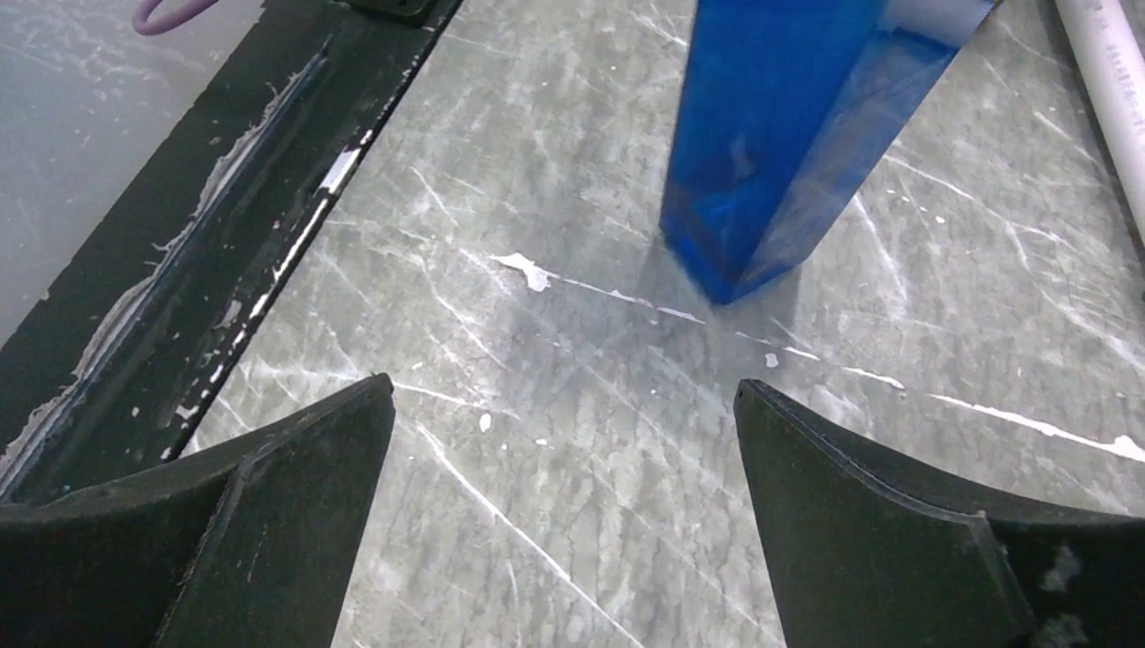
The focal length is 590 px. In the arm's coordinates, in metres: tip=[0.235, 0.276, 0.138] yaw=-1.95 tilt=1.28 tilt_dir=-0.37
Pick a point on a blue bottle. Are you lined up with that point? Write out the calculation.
Blue bottle: pixel (813, 73)
Going straight down, the gripper lands at: (581, 476)
Error right in the picture ≈ 0.071 m
Error up in the picture ≈ 0.087 m
Picture right, in the arm's axes = (cos(yaw), sin(yaw)) = (cos(-1.95), sin(-1.95)) = (-0.370, -0.929)
Picture up, in the arm's axes = (-sin(yaw), cos(yaw)) = (0.929, -0.370)
Move = error right · picture right + error up · picture up = 0.071 · (-0.370, -0.929) + 0.087 · (0.929, -0.370) = (0.055, -0.098) m
Target = tip + move = (0.235, 0.276) + (0.055, -0.098) = (0.290, 0.178) m
Distance to move = √(0.055² + (-0.098)²) = 0.112 m
Lined up (within 0.02 m)? 0.112 ≥ 0.02, so no
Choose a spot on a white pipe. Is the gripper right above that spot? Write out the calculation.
White pipe: pixel (1107, 53)
Going straight down, the gripper lands at: (581, 476)
Error right in the picture ≈ 0.294 m
Error up in the picture ≈ 0.226 m
Picture right, in the arm's axes = (cos(yaw), sin(yaw)) = (cos(-1.95), sin(-1.95)) = (-0.370, -0.929)
Picture up, in the arm's axes = (-sin(yaw), cos(yaw)) = (0.929, -0.370)
Move = error right · picture right + error up · picture up = 0.294 · (-0.370, -0.929) + 0.226 · (0.929, -0.370) = (0.101, -0.357) m
Target = tip + move = (0.235, 0.276) + (0.101, -0.357) = (0.336, -0.081) m
Distance to move = √(0.101² + (-0.357)²) = 0.371 m
Lined up (within 0.02 m)? 0.371 ≥ 0.02, so no
